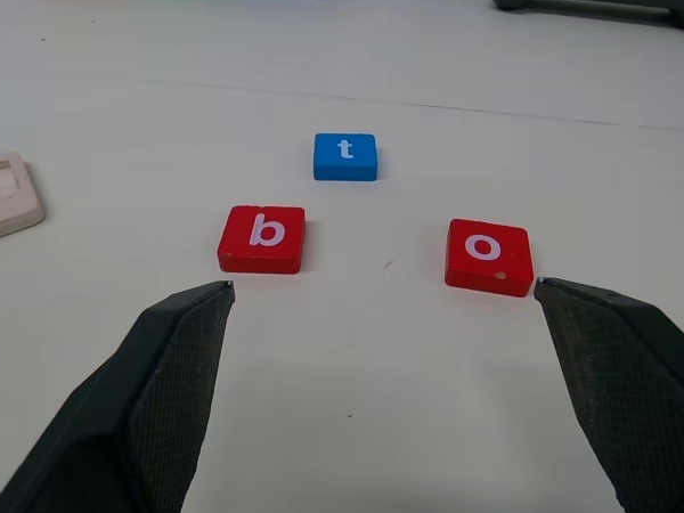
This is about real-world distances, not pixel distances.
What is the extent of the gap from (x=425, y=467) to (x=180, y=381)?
0.077m

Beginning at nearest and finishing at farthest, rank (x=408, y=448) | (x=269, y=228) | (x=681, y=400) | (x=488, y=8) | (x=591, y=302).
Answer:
(x=681, y=400) < (x=591, y=302) < (x=408, y=448) < (x=269, y=228) < (x=488, y=8)

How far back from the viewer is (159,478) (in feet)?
0.210

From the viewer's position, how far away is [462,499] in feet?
0.368

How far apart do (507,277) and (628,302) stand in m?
0.088

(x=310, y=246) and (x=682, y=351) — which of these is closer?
(x=682, y=351)

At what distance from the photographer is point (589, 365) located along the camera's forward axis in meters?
0.083

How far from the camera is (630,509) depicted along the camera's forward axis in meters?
0.071

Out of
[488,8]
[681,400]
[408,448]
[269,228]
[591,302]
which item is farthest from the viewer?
[488,8]

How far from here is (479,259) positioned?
0.172 m

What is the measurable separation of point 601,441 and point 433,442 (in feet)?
0.175

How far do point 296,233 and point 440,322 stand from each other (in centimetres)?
6.5

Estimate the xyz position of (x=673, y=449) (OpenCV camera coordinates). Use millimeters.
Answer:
(46, 27, 62)

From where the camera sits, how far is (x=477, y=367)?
0.473ft

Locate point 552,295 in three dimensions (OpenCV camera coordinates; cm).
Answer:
(4.6, 0.9, 9.8)

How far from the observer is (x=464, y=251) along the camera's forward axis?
174mm

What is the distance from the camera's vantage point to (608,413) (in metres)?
0.077

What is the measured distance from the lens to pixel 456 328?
15.7 centimetres

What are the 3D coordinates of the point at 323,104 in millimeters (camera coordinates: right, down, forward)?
(-11, -93, 275)

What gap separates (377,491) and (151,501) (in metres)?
0.067

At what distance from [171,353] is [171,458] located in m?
0.016

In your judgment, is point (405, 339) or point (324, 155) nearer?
point (405, 339)
